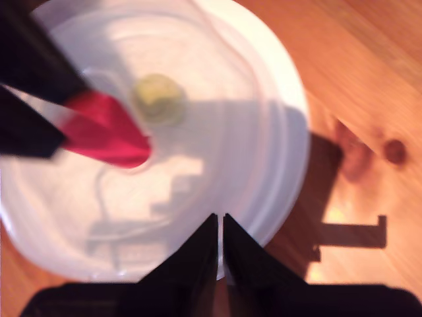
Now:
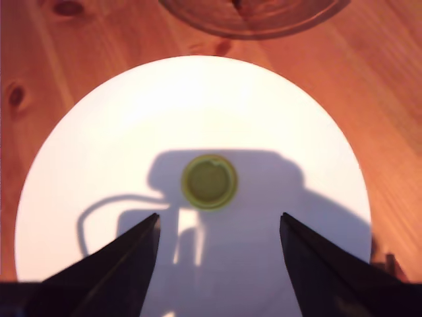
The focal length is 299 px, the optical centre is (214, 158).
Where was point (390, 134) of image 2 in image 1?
[313, 12]
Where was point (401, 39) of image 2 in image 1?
out of view
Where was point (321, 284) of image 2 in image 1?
on the gripper
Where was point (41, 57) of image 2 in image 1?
out of view
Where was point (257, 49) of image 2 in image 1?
out of view
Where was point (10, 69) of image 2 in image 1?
out of view
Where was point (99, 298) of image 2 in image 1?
on the gripper
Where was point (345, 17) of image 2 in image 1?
out of view
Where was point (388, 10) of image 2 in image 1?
out of view
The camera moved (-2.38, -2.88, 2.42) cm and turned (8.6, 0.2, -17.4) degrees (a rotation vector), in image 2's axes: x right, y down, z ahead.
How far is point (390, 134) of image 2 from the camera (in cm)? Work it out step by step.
Match in image 1: (313, 12)
Lens distortion: small
Without the rotation = (313, 12) rotated by (-8.6, -0.2, 17.4) degrees = (337, 97)
Shift in x = 337 - 390 = -53 px
Pixels from centre = 337 - 214 = 123 px
Depth = (focal length * move right - pixels from centre * move ahead) / shift = (299 * (-2.38) - 123 * 2.42) / (-53) = (-711.62 - 297.66) / (-53) = -1009.28 / (-53) = 19.0 cm
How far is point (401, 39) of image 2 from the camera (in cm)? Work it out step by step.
Match in image 1: out of view, so can't triangulate
Depth by eye: about 21.5 cm
